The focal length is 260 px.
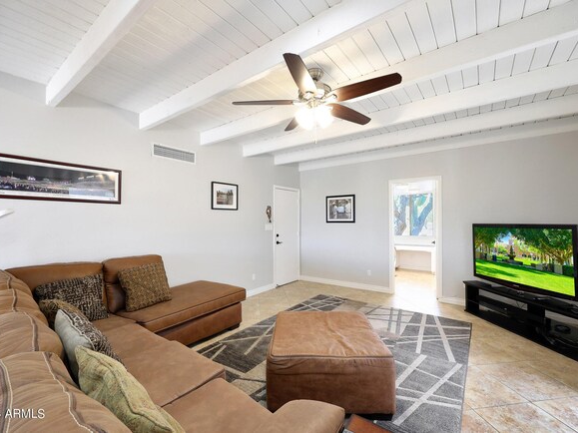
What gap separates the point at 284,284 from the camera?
5275mm

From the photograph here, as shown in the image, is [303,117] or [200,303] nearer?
[303,117]

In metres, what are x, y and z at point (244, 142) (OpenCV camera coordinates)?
(-0.74, -1.23, 4.29)

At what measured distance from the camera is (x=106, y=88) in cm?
251

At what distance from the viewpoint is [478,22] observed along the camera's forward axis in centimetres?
166

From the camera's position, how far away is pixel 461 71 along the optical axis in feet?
7.31

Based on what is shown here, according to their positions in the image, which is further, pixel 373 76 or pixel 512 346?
pixel 512 346

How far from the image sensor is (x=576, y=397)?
1895 millimetres

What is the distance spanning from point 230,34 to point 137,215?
2.28 m

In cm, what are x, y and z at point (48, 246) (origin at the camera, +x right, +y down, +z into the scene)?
(-227, 29, 247)

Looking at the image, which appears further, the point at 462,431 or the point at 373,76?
the point at 373,76

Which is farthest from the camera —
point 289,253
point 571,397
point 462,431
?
point 289,253

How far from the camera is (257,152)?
4.28 m

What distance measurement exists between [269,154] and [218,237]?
6.26 feet

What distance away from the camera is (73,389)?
743mm

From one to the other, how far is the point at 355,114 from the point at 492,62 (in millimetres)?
1186

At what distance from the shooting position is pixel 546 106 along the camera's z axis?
2808 millimetres

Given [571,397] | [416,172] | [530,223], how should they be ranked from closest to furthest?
[571,397]
[530,223]
[416,172]

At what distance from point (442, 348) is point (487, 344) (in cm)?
53

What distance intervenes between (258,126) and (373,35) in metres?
1.63

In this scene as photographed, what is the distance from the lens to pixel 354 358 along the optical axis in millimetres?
1684

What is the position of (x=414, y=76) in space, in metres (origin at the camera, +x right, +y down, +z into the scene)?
(0.97, -1.08, 1.98)

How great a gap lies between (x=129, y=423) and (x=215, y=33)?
82.1 inches
